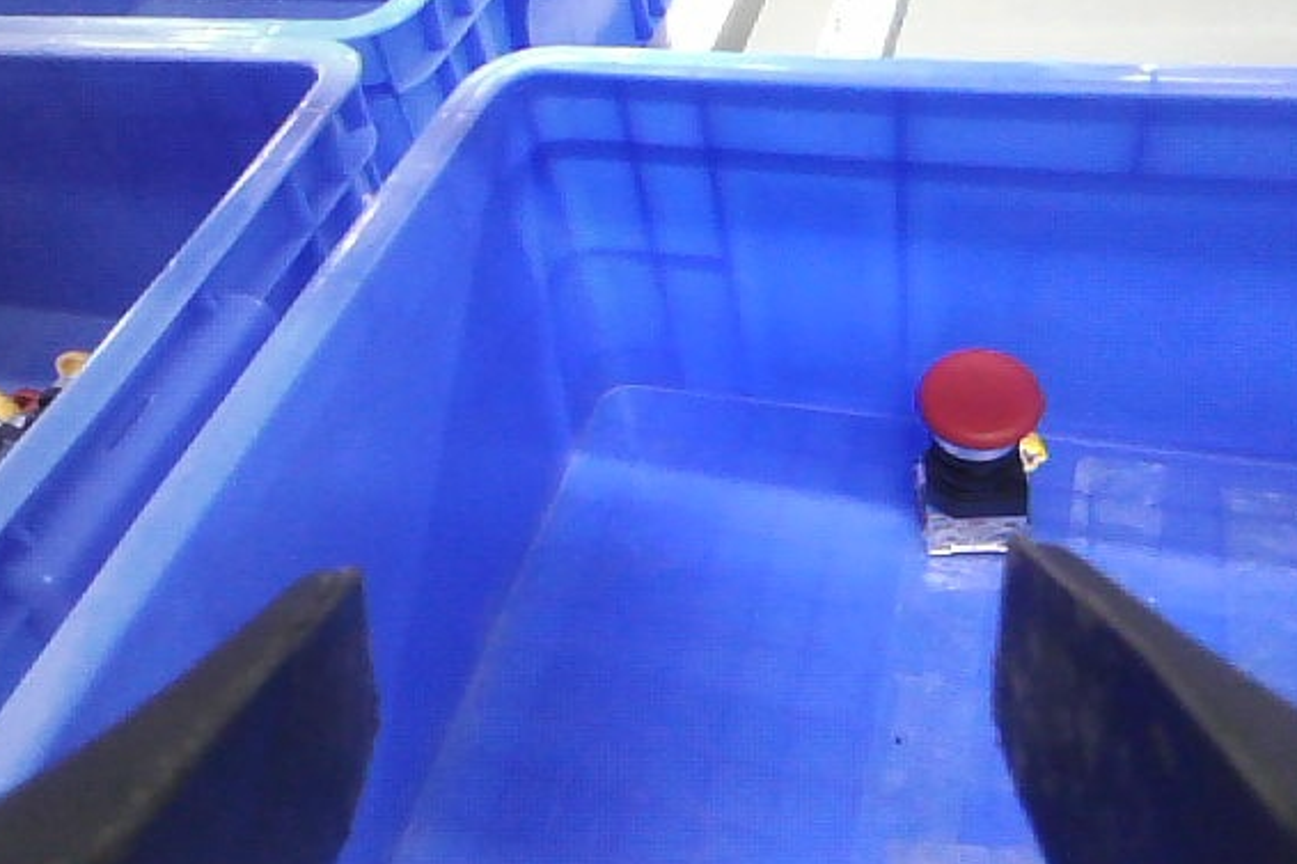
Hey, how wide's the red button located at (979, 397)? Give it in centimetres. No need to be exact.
4
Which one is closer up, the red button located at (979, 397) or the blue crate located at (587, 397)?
red button
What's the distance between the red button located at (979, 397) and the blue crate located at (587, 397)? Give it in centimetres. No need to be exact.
17
